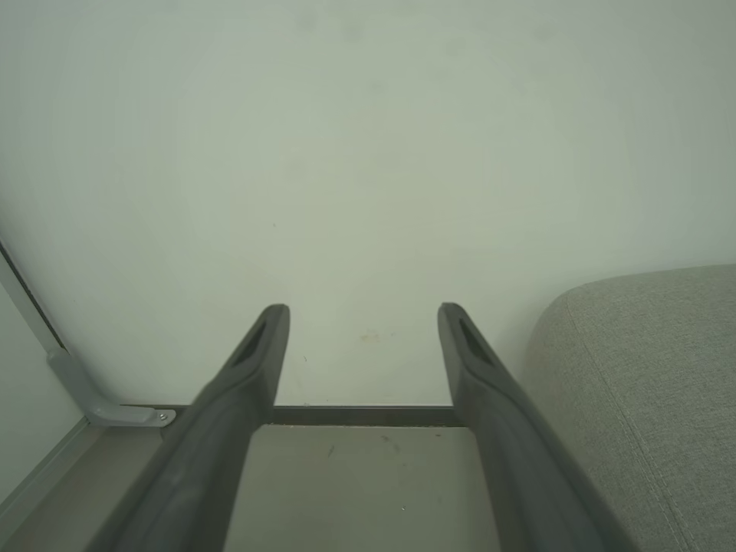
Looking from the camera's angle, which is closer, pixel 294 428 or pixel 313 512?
pixel 313 512

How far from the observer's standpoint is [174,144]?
1.663 ft

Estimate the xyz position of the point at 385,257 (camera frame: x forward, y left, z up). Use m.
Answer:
(0.528, -0.024, 0.025)

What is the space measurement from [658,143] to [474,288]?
265 millimetres

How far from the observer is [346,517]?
0.55 metres

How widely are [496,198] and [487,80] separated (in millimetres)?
133

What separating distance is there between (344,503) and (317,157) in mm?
506

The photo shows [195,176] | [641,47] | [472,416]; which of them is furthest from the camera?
[195,176]

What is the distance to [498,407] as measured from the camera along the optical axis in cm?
7.4

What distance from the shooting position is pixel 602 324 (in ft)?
1.17

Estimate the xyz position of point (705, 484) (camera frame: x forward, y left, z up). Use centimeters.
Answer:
(21.0, -19.9, -12.3)

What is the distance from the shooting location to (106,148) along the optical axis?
52.8cm

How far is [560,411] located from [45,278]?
83.0 centimetres

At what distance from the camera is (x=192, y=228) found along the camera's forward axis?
567 mm

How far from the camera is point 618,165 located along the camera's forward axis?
1.356ft

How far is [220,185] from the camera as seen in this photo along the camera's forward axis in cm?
52.4

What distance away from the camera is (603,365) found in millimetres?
319

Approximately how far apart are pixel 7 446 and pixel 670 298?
3.203ft

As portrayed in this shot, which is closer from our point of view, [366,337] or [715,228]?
[715,228]

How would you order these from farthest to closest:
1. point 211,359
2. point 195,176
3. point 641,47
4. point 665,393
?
point 211,359, point 195,176, point 641,47, point 665,393

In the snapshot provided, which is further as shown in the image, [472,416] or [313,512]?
[313,512]

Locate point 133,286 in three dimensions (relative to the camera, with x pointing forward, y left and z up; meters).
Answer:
(0.642, 0.398, -0.018)

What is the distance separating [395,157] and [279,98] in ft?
0.51
